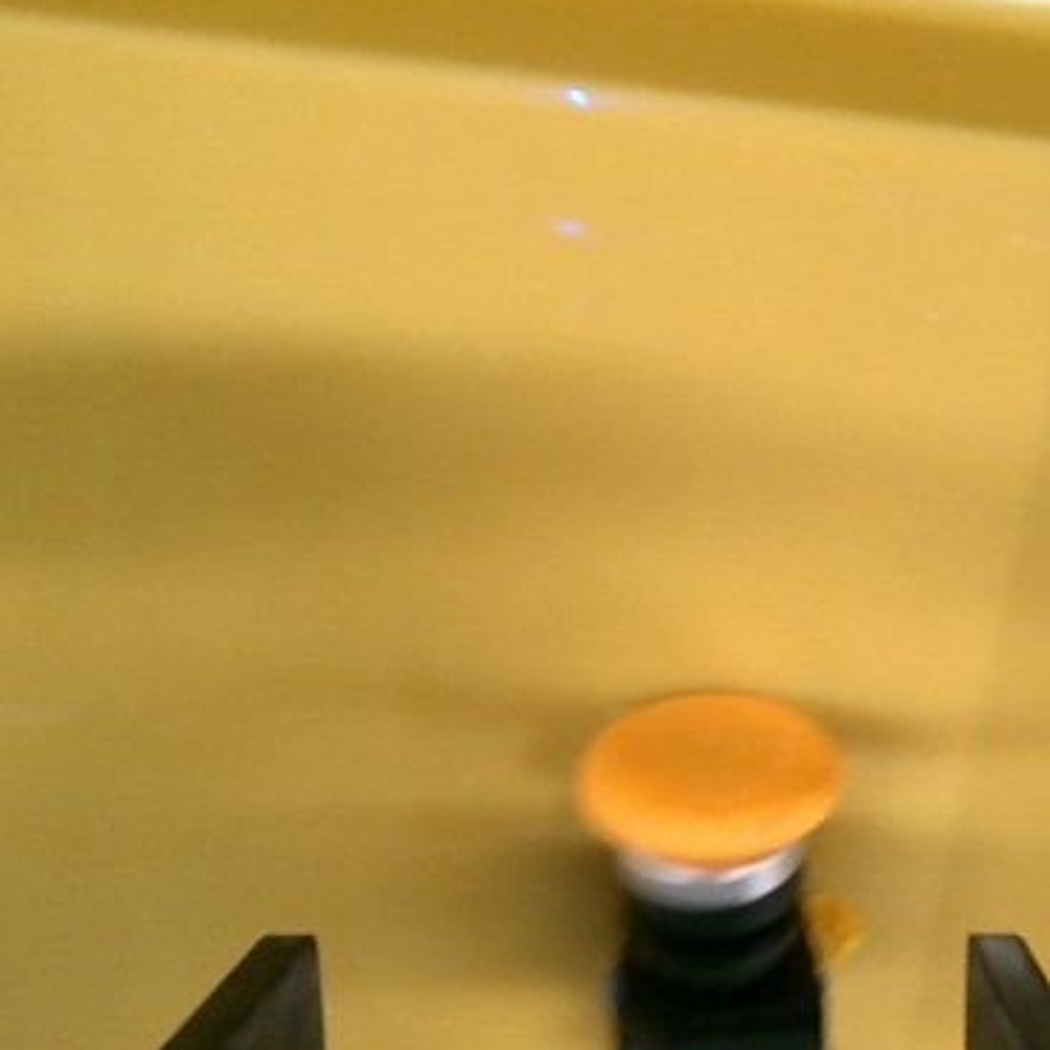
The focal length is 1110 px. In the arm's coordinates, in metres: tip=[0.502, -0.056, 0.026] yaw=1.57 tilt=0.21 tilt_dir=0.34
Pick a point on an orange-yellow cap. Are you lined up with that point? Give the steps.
Orange-yellow cap: pixel (716, 779)
Going straight down, the gripper lands at: (620, 943)
Error right in the picture ~ 0.015 m
Error up in the picture ~ 0.031 m
Picture right, in the arm's axes = (cos(yaw), sin(yaw)) = (cos(1.57), sin(1.57)) = (0.001, 1.000)
Picture up, in the arm's axes = (-sin(yaw), cos(yaw)) = (-1.000, 0.001)
Move = error right * picture right + error up * picture up = 0.015 * (0.001, 1.000) + 0.031 * (-1.000, 0.001) = (-0.031, 0.015) m
Target = tip + move = (0.502, -0.056) + (-0.031, 0.015) = (0.471, -0.041) m
Distance to move = sqrt((-0.031)**2 + 0.015**2) = 0.034 m
Lined up (within 0.02 m)? 0.034 >= 0.02, so no
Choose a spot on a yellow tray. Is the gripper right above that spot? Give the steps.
Yellow tray: pixel (364, 344)
Going straight down, the gripper lands at: (620, 943)
Error right in the picture ~ -0.033 m
Error up in the picture ~ 0.092 m
Picture right, in the arm's axes = (cos(yaw), sin(yaw)) = (cos(1.57), sin(1.57)) = (0.001, 1.000)
Picture up, in the arm's axes = (-sin(yaw), cos(yaw)) = (-1.000, 0.001)
Move = error right * picture right + error up * picture up = -0.033 * (0.001, 1.000) + 0.092 * (-1.000, 0.001) = (-0.092, -0.033) m
Target = tip + move = (0.502, -0.056) + (-0.092, -0.033) = (0.410, -0.089) m
Distance to move = sqrt((-0.092)**2 + (-0.033)**2) = 0.098 m
Lined up (within 0.02 m)? 0.098 >= 0.02, so no
